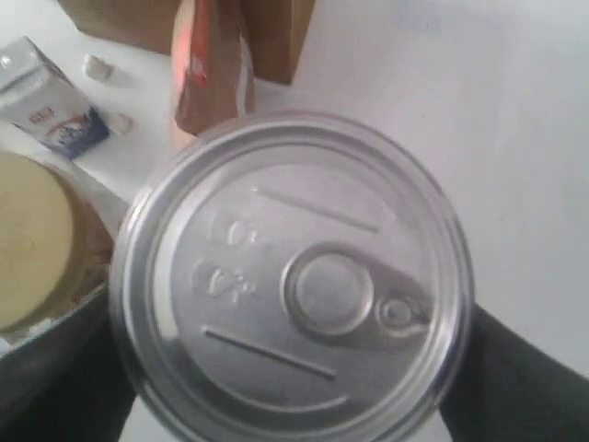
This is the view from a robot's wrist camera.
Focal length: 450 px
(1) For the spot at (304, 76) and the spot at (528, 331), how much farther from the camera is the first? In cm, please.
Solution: Approx. 6 cm
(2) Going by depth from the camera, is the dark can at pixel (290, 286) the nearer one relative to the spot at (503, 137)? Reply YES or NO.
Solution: YES
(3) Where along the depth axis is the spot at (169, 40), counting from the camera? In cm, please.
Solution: Approx. 41 cm
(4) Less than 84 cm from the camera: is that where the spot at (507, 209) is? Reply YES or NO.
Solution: YES
